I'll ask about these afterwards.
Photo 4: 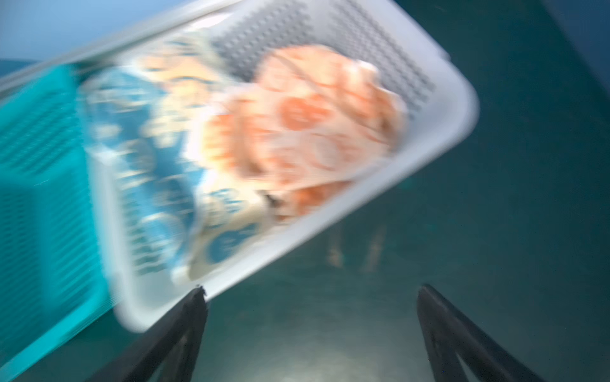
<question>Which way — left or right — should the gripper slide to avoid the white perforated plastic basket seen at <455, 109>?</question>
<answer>left</answer>
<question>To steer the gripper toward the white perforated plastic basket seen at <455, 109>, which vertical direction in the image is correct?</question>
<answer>up</answer>
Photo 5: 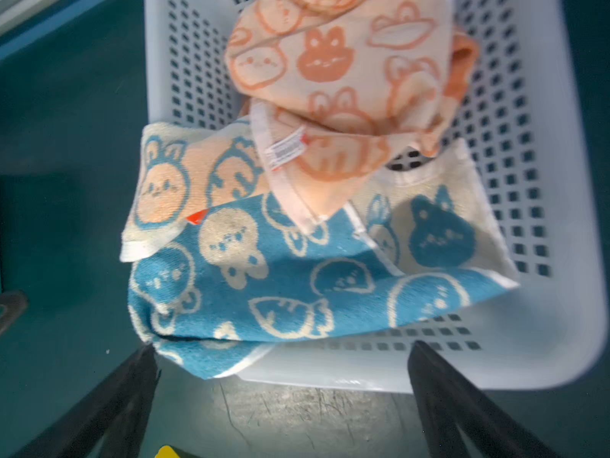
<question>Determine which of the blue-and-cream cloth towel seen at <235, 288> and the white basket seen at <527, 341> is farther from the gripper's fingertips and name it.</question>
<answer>the white basket</answer>
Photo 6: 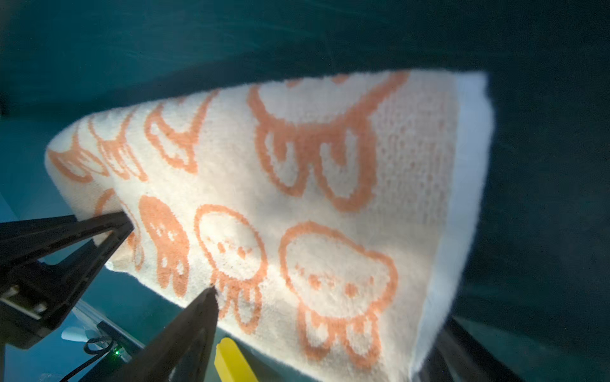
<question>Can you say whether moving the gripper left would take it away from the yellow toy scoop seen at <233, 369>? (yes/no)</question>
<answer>no</answer>
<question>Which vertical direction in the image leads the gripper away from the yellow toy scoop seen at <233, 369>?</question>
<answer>up</answer>
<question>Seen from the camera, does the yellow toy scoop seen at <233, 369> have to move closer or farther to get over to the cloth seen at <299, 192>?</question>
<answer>closer</answer>
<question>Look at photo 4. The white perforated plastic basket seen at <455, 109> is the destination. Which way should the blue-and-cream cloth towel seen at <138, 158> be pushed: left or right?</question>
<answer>right</answer>
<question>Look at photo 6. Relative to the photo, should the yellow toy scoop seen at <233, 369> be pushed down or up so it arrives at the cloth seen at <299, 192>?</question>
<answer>up</answer>
